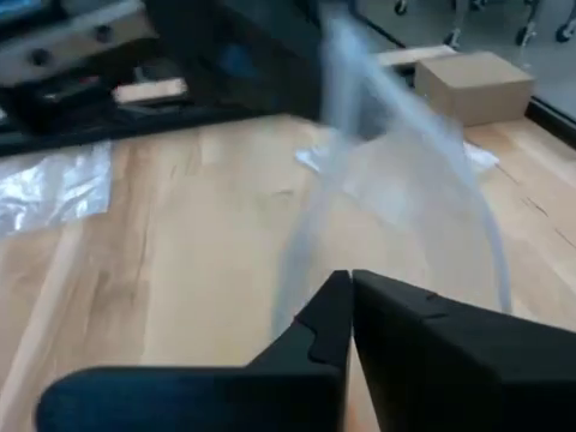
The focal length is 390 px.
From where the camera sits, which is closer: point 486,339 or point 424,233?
point 486,339

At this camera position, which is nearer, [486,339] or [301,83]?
[486,339]

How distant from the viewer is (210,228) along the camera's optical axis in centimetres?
36.1

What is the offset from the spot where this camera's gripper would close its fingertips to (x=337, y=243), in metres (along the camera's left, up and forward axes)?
(-0.025, -0.004, 0.222)

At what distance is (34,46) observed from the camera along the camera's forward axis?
0.12 meters

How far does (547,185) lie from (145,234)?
1.270ft

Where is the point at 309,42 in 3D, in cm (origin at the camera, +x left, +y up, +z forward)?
(-0.5, 4.3, 9.5)

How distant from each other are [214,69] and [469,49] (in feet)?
10.26

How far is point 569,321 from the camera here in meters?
0.25

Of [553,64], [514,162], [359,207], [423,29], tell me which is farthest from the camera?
[423,29]

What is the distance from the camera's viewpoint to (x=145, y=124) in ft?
1.66

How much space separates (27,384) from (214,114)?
35.8 centimetres

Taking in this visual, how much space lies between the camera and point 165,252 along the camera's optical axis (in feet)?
1.12

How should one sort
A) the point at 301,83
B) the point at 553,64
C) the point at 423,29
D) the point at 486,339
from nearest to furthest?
the point at 486,339
the point at 301,83
the point at 553,64
the point at 423,29

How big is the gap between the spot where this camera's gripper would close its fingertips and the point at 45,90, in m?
0.12

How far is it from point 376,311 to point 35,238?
384mm

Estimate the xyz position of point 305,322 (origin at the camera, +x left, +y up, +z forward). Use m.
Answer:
(-0.003, -0.020, 0.072)

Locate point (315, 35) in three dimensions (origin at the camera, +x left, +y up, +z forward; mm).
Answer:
(-7, 45, 96)

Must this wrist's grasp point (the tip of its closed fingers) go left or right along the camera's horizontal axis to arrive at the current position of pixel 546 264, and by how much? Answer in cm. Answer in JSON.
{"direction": "right", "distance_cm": 18.5}

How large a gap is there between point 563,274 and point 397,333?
0.942 ft

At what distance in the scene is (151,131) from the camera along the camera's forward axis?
0.51 m

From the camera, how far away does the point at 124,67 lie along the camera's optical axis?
138mm

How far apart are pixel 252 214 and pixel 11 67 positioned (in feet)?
0.85

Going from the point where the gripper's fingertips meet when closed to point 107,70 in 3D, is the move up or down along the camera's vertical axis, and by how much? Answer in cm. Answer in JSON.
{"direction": "up", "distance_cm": 6.9}

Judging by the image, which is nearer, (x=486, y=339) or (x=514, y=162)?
(x=486, y=339)

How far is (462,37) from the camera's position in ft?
9.47

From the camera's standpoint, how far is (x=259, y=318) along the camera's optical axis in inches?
11.03
